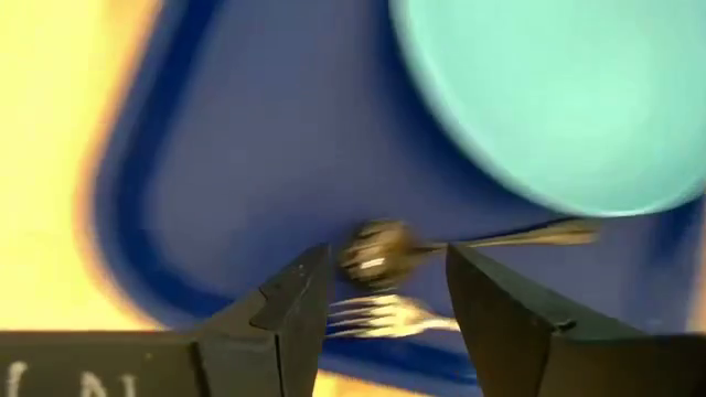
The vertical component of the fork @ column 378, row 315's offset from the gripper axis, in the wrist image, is 69 mm down.
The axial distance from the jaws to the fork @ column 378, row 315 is 65 mm.
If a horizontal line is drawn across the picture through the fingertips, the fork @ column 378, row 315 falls below it.
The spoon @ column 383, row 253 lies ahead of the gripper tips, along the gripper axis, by 71 mm.
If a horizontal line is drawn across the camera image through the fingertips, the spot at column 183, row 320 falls below it.
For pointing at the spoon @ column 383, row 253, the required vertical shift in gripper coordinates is down.
